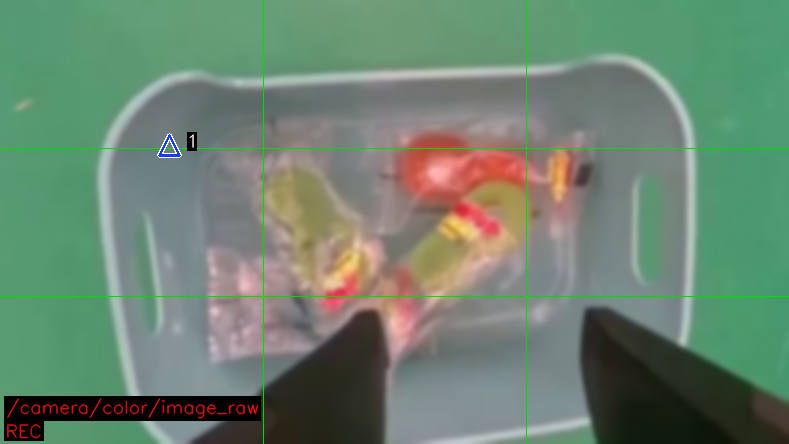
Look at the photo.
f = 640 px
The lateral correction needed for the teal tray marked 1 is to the left.
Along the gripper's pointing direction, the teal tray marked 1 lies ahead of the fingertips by 77 millimeters.
